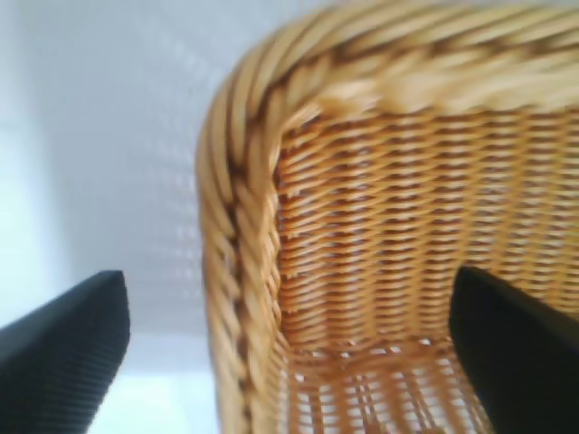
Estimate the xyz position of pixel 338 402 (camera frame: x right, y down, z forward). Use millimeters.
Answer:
(21, 96, 228)

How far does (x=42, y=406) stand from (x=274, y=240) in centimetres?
12.8

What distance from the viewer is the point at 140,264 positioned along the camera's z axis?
214mm

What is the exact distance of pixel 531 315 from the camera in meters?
0.09

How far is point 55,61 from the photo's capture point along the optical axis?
17.2 centimetres

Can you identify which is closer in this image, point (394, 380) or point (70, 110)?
point (70, 110)

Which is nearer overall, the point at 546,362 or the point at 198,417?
the point at 546,362

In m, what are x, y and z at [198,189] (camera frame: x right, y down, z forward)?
(-0.040, -0.006, 0.195)

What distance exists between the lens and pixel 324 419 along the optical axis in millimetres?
221

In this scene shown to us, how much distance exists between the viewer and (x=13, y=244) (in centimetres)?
19.7

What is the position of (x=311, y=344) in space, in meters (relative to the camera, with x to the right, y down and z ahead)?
(0.008, 0.070, 0.235)

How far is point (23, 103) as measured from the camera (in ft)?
0.58

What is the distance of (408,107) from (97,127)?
0.12 meters

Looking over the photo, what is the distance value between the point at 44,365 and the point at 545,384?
3.55 inches

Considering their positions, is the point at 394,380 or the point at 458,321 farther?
the point at 394,380

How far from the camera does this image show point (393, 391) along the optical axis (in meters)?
0.23

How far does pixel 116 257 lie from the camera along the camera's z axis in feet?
0.69

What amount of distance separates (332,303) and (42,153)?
0.14 m

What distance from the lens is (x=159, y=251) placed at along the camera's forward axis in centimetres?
21.3

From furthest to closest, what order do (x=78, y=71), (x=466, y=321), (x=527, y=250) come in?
(x=527, y=250)
(x=78, y=71)
(x=466, y=321)

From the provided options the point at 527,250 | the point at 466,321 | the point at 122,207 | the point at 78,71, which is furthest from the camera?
the point at 527,250

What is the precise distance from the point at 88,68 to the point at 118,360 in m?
0.11

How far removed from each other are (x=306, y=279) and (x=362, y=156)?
63 mm
